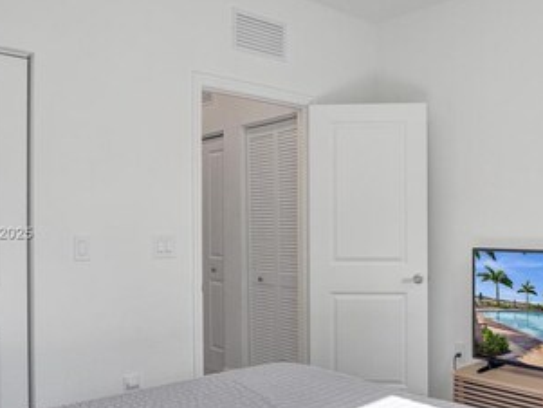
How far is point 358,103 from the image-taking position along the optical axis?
4029 mm

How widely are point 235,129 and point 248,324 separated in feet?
5.15

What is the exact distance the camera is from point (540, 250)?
3.03 metres

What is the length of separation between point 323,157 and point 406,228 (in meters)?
0.70

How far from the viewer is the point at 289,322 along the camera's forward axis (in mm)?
4156

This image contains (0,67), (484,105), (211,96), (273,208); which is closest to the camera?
(0,67)

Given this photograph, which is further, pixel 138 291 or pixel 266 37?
pixel 266 37

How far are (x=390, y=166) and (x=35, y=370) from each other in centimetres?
222

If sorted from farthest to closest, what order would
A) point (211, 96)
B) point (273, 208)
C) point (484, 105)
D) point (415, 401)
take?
point (211, 96), point (273, 208), point (484, 105), point (415, 401)

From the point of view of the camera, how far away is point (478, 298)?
3255 millimetres

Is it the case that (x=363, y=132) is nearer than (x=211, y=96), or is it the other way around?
(x=363, y=132)

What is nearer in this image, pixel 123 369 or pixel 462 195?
pixel 123 369

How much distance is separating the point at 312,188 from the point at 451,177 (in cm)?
91

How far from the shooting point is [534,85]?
3.20 m

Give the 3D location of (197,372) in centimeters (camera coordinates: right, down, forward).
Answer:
(-38, 92, 323)

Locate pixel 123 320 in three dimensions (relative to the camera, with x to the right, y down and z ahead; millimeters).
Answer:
(-704, 579, 3008)

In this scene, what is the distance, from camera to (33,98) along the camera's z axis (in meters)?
2.84

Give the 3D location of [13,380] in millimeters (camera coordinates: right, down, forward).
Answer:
(-1084, 765, 2708)

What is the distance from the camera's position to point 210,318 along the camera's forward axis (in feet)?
16.8

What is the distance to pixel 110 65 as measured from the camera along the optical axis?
3.05 metres

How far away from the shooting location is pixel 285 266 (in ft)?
13.9

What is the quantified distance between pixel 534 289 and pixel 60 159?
8.10 feet

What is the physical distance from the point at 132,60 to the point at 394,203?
170 cm
